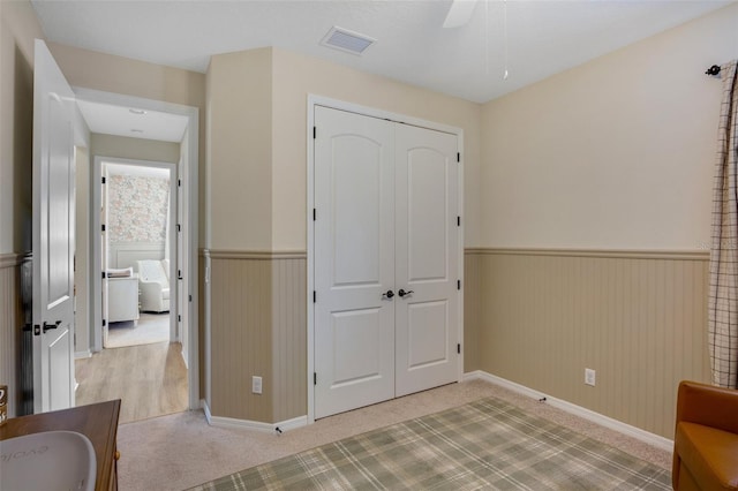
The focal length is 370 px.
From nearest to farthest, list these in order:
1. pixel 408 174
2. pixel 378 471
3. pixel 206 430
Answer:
pixel 378 471 < pixel 206 430 < pixel 408 174

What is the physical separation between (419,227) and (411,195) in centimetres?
29

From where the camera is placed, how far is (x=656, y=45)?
2.37 m

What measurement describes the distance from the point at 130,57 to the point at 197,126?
0.60 meters

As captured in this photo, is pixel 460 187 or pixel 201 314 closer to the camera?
pixel 201 314

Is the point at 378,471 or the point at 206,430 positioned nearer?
the point at 378,471

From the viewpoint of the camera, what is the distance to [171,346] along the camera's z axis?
4758 millimetres

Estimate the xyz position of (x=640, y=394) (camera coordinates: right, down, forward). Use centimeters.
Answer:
(178, 98, 245)

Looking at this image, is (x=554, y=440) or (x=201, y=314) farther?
(x=201, y=314)

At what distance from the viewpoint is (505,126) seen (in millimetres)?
3381

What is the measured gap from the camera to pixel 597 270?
8.84 feet

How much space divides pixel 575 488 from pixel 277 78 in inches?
119

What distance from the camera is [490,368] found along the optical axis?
3506mm

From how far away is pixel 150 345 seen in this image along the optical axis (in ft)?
15.8

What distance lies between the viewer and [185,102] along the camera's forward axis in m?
2.85

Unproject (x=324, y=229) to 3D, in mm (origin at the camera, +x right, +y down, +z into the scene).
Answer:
(-328, -115, 2758)

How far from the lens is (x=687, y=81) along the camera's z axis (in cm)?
224

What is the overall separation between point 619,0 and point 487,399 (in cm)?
283

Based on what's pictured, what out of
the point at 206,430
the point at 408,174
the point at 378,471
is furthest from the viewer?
the point at 408,174

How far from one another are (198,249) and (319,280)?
3.35 feet

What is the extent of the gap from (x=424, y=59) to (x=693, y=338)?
8.17 feet

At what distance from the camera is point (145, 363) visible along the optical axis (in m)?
4.07

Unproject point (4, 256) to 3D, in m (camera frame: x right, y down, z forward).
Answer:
(-1.63, 0.05, 1.67)
